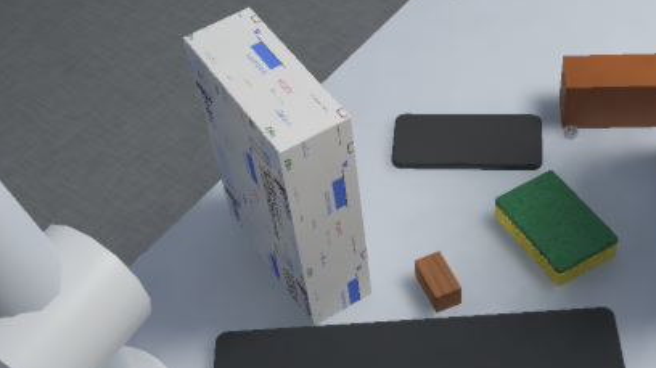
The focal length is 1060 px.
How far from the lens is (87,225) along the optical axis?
2.004 metres

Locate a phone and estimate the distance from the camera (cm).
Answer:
(468,142), 103.2 cm

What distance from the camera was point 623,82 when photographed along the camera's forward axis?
0.998m

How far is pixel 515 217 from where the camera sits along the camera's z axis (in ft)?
3.087

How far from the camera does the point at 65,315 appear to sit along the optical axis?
710mm

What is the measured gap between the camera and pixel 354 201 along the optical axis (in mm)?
836
